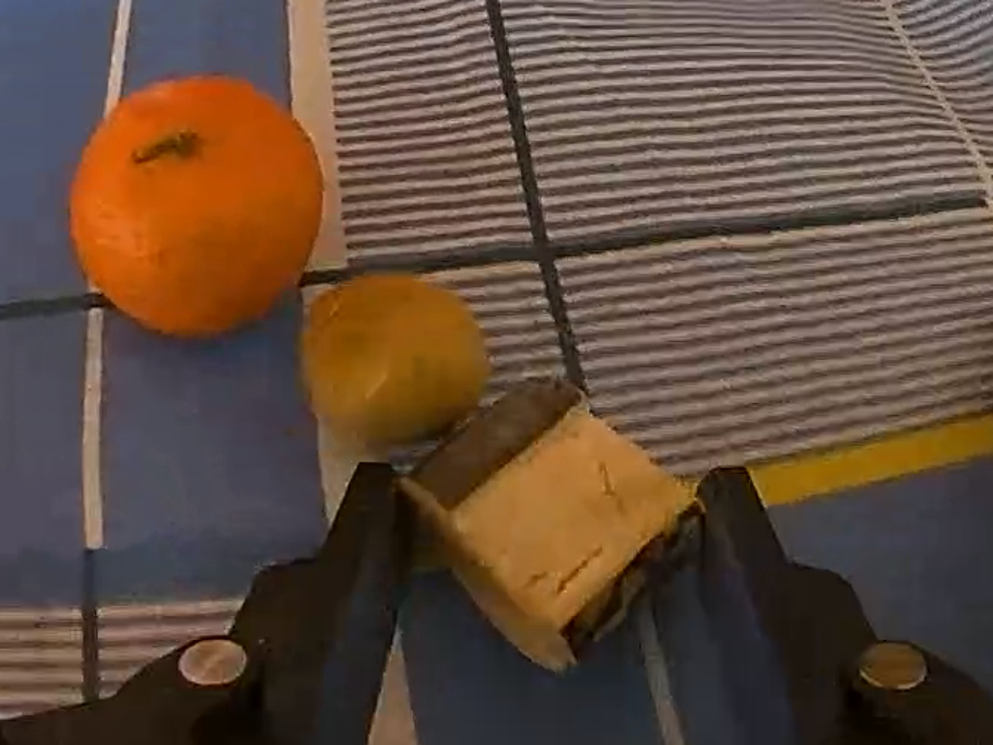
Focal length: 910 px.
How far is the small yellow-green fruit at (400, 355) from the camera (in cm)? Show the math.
True size ~ 2.5 cm
Edge pixels: (304, 377), (482, 337)
Apparent size = sqrt((482 - 304)**2 + (377 - 337)**2) = 182 px
Distance = focal length * true size / apparent size = 910 * 2.5 / 182 = 12.5 cm
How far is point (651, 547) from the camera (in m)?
0.108
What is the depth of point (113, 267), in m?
0.119
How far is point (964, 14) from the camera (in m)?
0.188
